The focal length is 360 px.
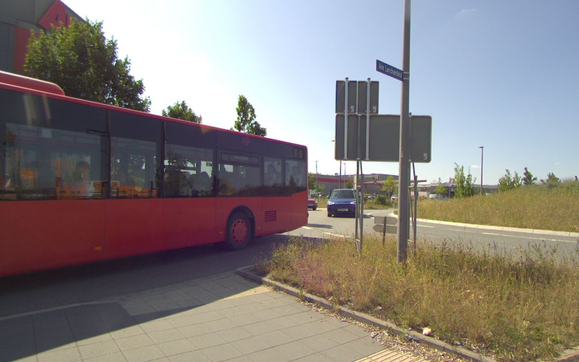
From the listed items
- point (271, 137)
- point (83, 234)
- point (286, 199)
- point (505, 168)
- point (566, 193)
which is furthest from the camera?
point (505, 168)

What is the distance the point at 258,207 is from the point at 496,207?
545 inches

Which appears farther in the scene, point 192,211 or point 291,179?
point 291,179

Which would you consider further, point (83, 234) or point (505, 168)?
point (505, 168)

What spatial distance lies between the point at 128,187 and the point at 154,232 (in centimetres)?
98

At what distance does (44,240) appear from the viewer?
507 centimetres

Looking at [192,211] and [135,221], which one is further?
[192,211]

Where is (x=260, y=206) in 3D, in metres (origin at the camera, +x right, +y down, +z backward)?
(-0.78, 0.66, -9.54)

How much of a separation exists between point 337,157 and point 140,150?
516 cm

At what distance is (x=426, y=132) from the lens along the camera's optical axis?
285 inches

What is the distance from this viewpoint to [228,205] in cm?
843

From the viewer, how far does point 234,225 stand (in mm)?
8606

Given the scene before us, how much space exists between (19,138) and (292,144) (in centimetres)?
671

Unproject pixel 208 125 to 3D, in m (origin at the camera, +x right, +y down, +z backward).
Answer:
(-1.82, -1.20, -7.97)

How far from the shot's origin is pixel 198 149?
9.87 meters

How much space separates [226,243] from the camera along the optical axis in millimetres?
9370

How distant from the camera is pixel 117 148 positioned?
8.40m

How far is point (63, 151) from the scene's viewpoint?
606cm

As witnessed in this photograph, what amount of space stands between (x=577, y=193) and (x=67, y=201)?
21449 mm

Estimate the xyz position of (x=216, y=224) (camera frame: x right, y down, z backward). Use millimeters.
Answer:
(-1647, 952, -8055)

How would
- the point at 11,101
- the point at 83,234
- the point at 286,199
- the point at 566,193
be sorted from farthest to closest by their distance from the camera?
the point at 566,193, the point at 286,199, the point at 83,234, the point at 11,101

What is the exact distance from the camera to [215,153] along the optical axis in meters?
11.1

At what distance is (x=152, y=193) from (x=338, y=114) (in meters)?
3.91
